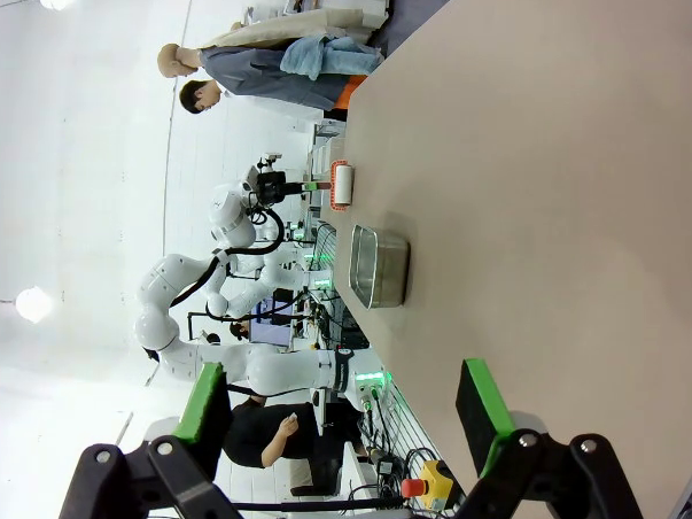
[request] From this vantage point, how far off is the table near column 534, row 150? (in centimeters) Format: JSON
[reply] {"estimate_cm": 33.7}
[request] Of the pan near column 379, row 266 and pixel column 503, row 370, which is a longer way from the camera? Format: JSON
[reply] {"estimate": "pan near column 379, row 266"}
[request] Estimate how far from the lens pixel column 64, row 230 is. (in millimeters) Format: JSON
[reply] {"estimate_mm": 4219}
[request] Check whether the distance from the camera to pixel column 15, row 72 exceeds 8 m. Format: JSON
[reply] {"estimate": false}
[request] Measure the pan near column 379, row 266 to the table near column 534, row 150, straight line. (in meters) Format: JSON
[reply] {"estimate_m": 0.320}
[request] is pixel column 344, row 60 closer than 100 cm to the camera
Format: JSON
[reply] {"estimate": false}
